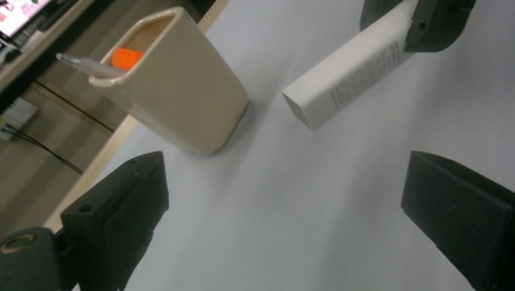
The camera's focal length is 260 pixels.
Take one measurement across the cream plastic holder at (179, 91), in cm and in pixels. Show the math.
Actual size ≈ 12.8 cm
Edge pixels: (122, 37), (238, 119)
Size in pixels = √((238 − 122)² + (119 − 37)²) = 142 px
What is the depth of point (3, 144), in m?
1.066
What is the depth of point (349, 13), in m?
0.270
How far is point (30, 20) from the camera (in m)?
1.465
